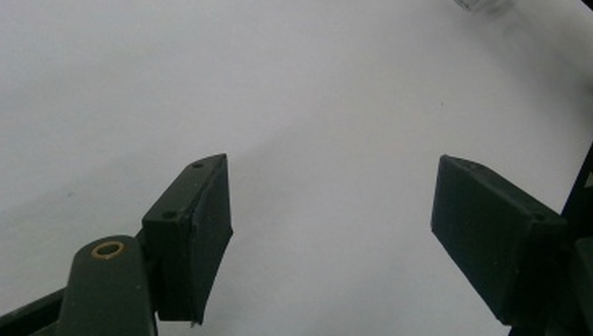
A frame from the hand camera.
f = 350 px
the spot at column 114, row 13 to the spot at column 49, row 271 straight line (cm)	13
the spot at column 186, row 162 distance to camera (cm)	16
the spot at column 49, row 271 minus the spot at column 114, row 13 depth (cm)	-6
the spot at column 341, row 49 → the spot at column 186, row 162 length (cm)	13
